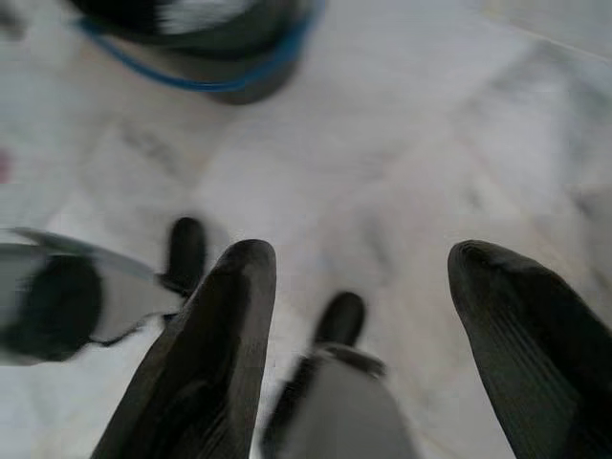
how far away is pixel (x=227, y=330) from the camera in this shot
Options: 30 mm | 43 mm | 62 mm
62 mm
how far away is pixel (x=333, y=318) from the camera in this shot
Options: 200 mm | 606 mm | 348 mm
606 mm
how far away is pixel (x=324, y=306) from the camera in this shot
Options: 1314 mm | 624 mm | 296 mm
624 mm
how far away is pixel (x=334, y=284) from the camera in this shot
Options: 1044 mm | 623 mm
623 mm
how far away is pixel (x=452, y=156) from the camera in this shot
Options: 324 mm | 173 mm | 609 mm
609 mm
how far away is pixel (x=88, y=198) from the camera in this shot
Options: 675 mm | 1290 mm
675 mm
